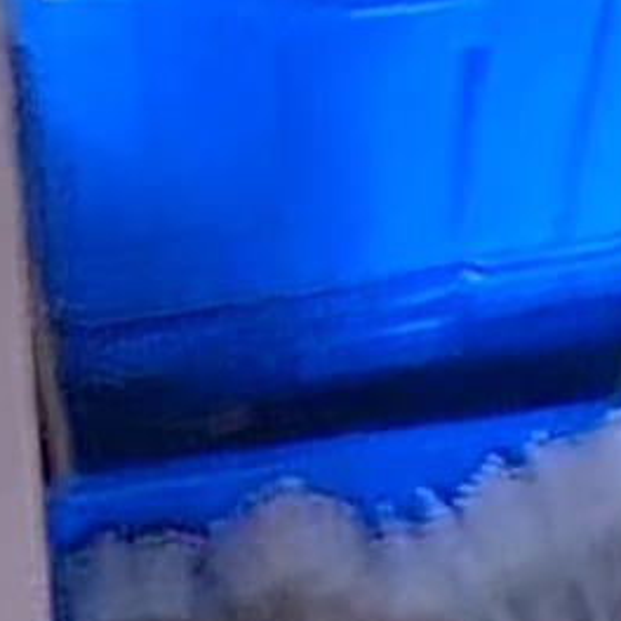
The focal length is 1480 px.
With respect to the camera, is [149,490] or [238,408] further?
[238,408]

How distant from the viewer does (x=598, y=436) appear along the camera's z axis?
828 mm

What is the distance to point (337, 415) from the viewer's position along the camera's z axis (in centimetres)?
96.9

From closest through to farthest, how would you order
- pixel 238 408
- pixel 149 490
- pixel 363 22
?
pixel 363 22, pixel 149 490, pixel 238 408

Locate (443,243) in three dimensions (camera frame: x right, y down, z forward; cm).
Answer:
(8.1, -4.1, 90.1)

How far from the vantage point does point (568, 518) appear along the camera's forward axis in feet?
2.697

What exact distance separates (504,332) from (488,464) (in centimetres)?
15.3

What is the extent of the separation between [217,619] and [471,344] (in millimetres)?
270

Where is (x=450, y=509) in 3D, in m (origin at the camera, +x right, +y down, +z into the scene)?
(0.078, 0.111, 0.837)

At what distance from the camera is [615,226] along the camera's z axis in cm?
92.9

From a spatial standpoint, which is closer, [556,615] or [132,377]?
[556,615]

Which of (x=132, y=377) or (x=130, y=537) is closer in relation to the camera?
(x=130, y=537)

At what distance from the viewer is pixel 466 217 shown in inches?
35.06

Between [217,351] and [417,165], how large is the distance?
17.0 centimetres

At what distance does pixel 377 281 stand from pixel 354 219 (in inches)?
2.20

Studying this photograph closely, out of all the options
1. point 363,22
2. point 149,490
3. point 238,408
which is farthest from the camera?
point 238,408

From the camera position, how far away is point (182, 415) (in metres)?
0.929

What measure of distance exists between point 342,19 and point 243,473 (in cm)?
26.7

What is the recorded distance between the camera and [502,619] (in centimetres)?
80.3

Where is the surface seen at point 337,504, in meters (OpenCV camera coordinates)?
(0.015, 0.109, 0.841)

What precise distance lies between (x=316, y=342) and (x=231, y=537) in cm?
15.3

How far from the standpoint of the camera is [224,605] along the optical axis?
0.801 meters

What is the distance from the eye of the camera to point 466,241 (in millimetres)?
904
